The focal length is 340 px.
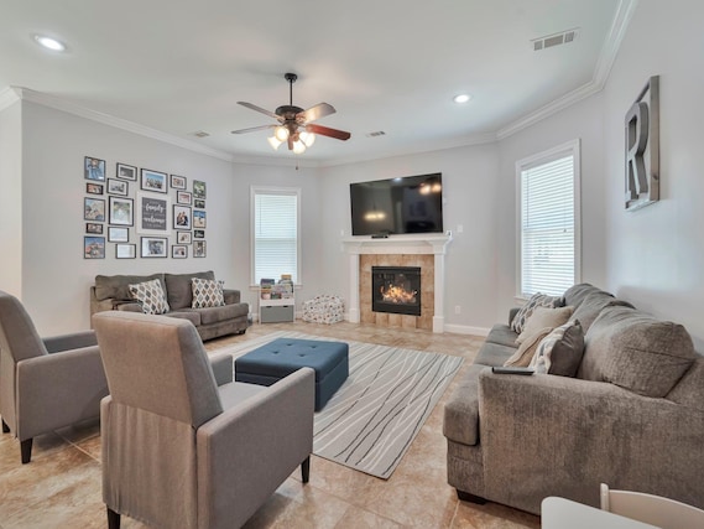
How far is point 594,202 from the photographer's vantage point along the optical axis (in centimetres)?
333

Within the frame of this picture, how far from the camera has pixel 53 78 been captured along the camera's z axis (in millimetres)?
3258

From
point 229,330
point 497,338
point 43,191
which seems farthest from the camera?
point 229,330

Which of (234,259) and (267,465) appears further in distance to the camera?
(234,259)

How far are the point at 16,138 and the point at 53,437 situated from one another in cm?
325

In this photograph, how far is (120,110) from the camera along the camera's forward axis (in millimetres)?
3987

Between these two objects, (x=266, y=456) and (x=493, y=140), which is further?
(x=493, y=140)

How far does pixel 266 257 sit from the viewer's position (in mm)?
6086

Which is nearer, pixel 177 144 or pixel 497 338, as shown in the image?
pixel 497 338

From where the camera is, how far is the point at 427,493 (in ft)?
5.61

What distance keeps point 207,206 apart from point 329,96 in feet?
9.60

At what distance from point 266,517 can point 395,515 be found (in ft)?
1.96

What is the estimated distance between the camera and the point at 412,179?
17.4ft

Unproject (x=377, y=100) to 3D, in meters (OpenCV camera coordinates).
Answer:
(0.29, -1.82, 3.73)

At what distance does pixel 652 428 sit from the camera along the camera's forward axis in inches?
49.9

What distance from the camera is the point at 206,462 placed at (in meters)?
1.17

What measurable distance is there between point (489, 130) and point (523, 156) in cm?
68

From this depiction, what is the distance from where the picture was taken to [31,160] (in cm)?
360

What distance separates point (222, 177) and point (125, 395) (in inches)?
195

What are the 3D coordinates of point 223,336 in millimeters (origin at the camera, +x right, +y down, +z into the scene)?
(-1830, 1020, 4808)

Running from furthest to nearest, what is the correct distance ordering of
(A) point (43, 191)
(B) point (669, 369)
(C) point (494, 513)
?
(A) point (43, 191) → (C) point (494, 513) → (B) point (669, 369)

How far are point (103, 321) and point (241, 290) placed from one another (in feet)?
15.5

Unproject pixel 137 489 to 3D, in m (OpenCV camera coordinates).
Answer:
(-0.85, 0.89, 1.34)
